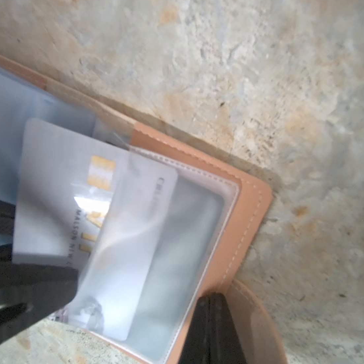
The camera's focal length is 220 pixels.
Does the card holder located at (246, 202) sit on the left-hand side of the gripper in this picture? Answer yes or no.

No.

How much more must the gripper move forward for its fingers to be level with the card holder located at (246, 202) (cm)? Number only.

1.4

